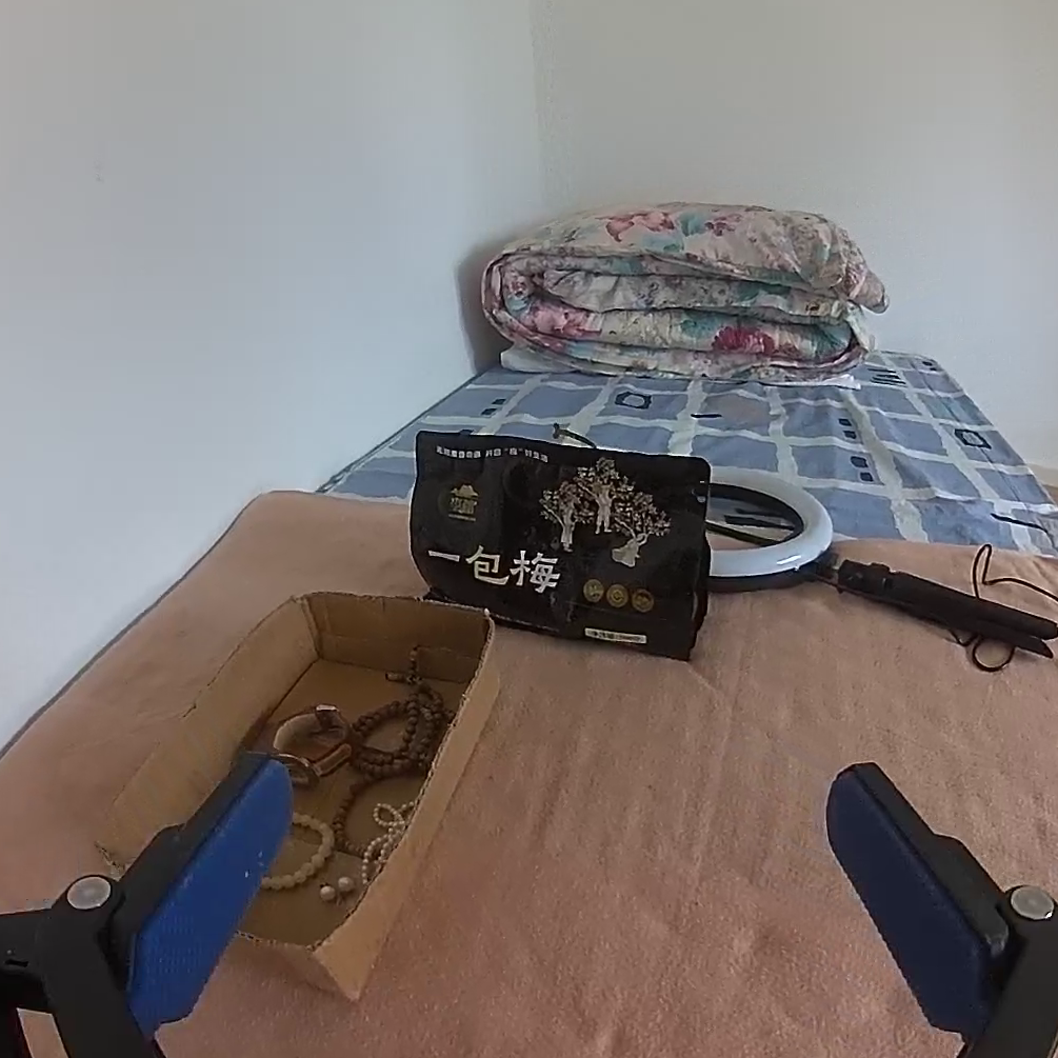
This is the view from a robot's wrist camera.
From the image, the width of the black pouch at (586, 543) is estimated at 6 inches.
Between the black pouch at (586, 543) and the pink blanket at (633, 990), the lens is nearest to the pink blanket.
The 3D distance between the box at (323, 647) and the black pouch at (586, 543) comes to 9 inches.
